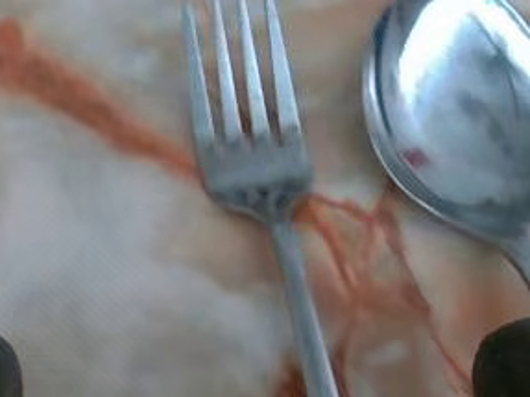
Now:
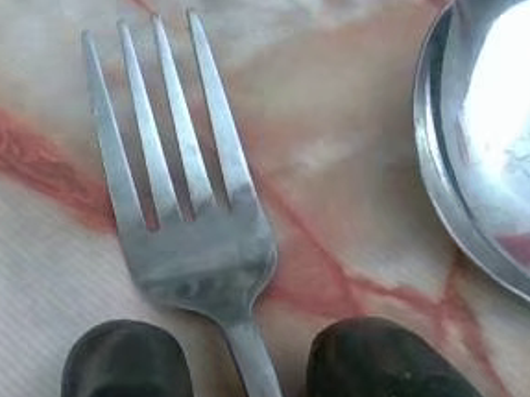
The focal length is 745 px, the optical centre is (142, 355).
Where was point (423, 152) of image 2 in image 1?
[368, 106]
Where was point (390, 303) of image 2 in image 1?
[338, 214]
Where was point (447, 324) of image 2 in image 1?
[377, 229]
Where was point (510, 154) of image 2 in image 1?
[431, 109]
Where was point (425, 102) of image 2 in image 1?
[370, 68]
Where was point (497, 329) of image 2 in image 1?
[411, 233]
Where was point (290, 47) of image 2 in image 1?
[281, 21]
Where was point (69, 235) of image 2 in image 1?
[105, 156]
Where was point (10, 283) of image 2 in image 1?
[61, 188]
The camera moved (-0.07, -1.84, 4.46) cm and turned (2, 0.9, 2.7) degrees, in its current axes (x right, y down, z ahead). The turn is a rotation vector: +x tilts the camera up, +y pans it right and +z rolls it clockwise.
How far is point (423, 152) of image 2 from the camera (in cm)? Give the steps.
Same point in image 1: (368, 106)
Lens distortion: small
Without the rotation = (368, 106) rotated by (-2, -0.9, -2.7) degrees = (342, 126)
Disparity in x = 342 - 423 = -81 px
Pixels from centre = 342 - 142 = 200 px
Depth = (focal length * move right - pixels from centre * move ahead) / disparity = (745 * (-0.07) - 200 * 4.46) / (-81) = (-52.15 - 892) / (-81) = -944.15 / (-81) = 11.7 cm
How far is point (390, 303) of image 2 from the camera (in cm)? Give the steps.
Same point in image 1: (338, 214)
Lens distortion: small
Without the rotation = (338, 214) rotated by (-2, -0.9, -2.7) degrees = (318, 233)
Disparity in x = 318 - 390 = -72 px
Pixels from centre = 318 - 142 = 176 px
Depth = (focal length * move right - pixels from centre * move ahead) / disparity = (745 * (-0.07) - 176 * 4.46) / (-72) = (-52.15 - 784.96) / (-72) = -837.11 / (-72) = 11.6 cm
